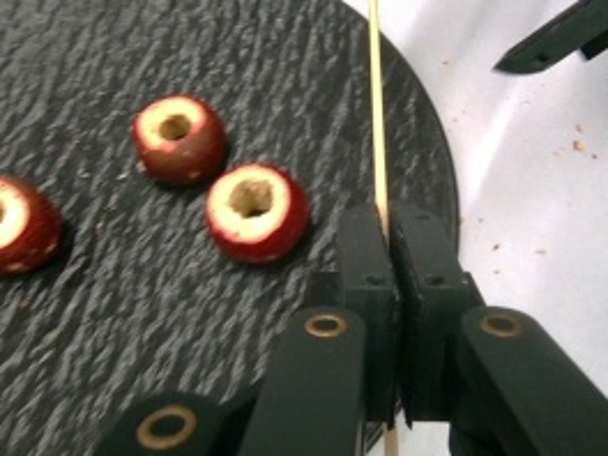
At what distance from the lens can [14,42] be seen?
0.625ft

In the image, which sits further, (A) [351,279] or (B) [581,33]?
(B) [581,33]

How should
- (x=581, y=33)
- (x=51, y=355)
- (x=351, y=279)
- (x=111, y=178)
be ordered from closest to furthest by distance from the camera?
(x=351, y=279) → (x=581, y=33) → (x=51, y=355) → (x=111, y=178)

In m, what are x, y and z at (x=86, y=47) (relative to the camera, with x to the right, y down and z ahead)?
(-0.082, -0.068, 0.191)

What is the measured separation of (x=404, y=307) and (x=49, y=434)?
0.375ft

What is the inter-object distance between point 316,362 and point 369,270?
0.072ft

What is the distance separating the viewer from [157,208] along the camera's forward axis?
17.1 cm

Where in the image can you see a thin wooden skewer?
[376, 79]

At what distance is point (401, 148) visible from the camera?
162 mm

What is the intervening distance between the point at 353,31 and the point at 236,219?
84 millimetres

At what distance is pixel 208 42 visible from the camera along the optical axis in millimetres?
189

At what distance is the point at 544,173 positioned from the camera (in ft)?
0.576

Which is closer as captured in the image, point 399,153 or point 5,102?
point 399,153

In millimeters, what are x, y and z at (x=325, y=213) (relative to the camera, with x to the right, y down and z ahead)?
(7, -5, 164)

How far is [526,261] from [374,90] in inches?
3.04

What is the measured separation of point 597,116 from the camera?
0.598 ft

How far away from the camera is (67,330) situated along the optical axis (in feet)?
0.516

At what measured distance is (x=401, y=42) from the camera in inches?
7.94
